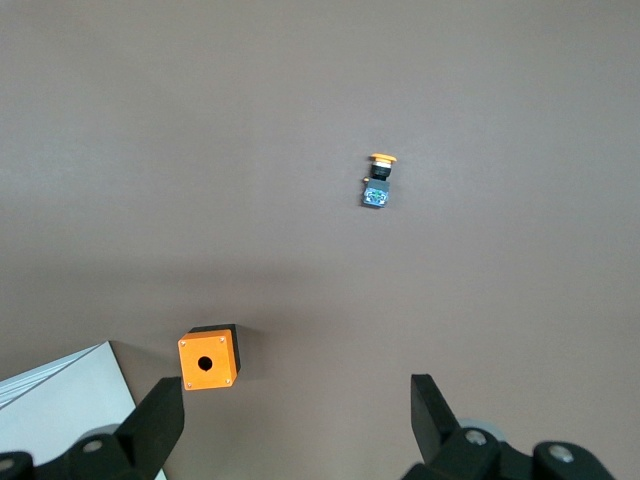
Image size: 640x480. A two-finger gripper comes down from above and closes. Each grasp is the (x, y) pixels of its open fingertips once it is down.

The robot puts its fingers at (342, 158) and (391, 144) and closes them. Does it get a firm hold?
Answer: No

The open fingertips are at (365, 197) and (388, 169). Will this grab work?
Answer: No

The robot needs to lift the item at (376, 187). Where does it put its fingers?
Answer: [[361, 177], [394, 184]]

